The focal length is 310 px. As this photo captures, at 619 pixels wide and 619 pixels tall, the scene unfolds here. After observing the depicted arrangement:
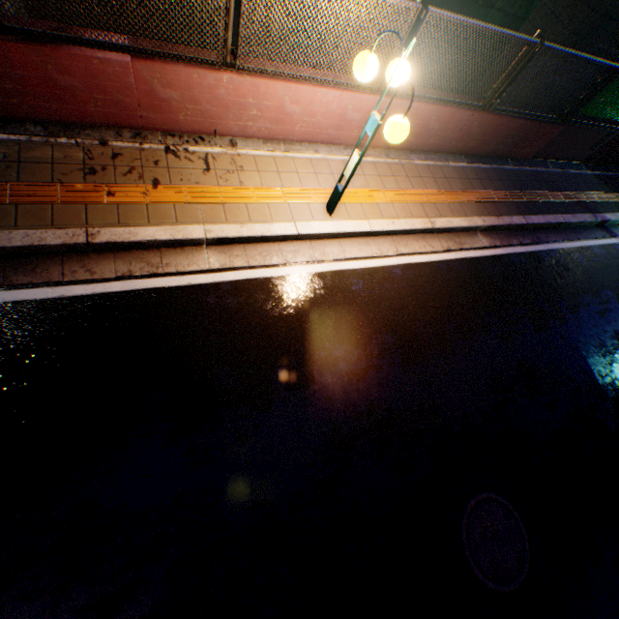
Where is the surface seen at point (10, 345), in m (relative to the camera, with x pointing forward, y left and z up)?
(3.28, 3.17, -0.38)

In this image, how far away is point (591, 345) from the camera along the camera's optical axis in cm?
618

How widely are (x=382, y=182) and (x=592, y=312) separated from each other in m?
5.35

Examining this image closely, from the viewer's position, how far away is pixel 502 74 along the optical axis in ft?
18.7

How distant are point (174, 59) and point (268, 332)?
3.69 metres

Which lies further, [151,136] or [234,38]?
[234,38]

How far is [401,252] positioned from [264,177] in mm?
2728

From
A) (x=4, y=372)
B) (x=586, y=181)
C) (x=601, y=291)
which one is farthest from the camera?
(x=586, y=181)

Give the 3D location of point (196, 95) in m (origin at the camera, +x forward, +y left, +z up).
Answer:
(4.43, 1.61, 3.06)

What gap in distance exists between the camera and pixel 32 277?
361 cm

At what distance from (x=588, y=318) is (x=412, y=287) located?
4289 mm

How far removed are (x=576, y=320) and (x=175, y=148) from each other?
26.9 ft

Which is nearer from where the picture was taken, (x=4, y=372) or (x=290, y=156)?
(x=4, y=372)

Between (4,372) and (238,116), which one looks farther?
(238,116)

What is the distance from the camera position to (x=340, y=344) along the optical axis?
4.48m

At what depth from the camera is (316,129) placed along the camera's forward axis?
548 centimetres

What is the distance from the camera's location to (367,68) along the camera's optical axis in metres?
3.40

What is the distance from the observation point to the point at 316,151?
5.74m

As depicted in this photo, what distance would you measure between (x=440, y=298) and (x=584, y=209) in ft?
19.7

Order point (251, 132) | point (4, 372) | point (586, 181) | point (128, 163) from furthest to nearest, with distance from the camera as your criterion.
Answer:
point (586, 181), point (251, 132), point (128, 163), point (4, 372)

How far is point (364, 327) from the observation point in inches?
186

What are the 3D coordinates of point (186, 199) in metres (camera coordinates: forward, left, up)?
(4.45, 1.77, 1.58)

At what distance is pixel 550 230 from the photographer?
7.48 metres
